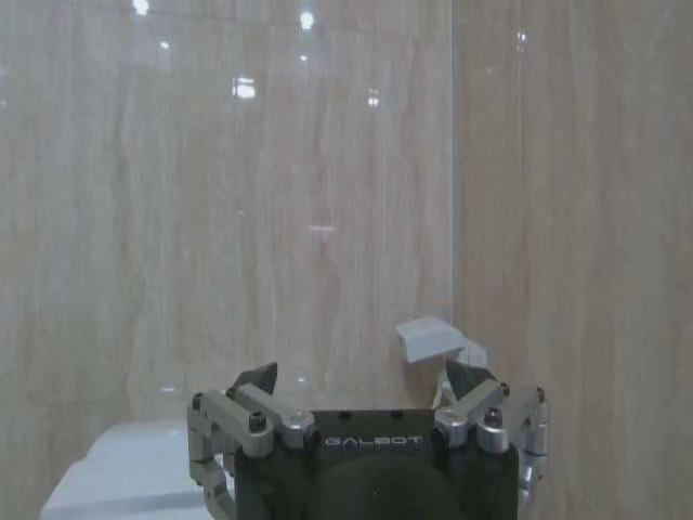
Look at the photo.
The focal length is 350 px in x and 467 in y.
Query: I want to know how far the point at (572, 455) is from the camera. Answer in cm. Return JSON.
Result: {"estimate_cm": 42.2}
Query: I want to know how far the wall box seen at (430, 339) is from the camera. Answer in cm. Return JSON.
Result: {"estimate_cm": 59.1}
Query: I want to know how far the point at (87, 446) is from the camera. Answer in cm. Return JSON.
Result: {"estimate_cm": 65.1}
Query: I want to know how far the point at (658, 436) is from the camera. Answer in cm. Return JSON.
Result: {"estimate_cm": 32.1}
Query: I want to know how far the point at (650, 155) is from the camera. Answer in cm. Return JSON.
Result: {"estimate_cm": 33.4}
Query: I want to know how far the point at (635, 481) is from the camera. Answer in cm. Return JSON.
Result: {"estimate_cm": 34.3}
